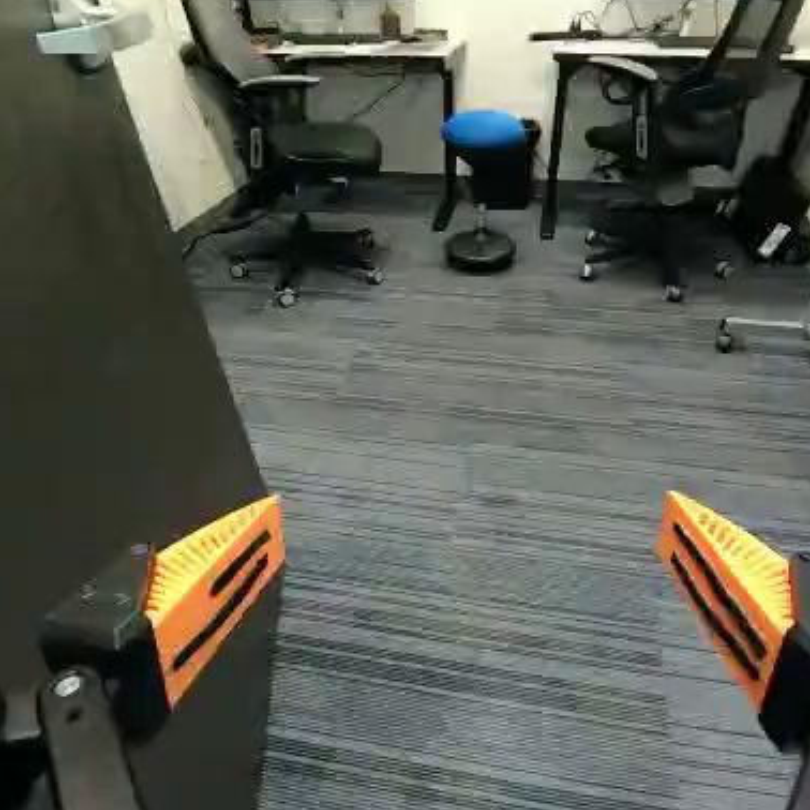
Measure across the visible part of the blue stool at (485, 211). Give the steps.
Physical size ≈ 59.7 cm
Opposite edges: (485, 110), (485, 271)
Size in the image = 271 - 110 = 161 px
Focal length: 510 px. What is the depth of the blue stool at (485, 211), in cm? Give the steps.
Depth = focal length * physical size / size in the image = 510 * 59.7 / 161 = 189.1 cm
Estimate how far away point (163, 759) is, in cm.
56.3
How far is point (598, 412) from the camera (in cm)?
151.1
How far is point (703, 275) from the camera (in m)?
2.179
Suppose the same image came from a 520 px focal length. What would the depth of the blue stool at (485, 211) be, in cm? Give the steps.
Depth = focal length * physical size / size in the image = 520 * 59.7 / 161 = 192.8 cm
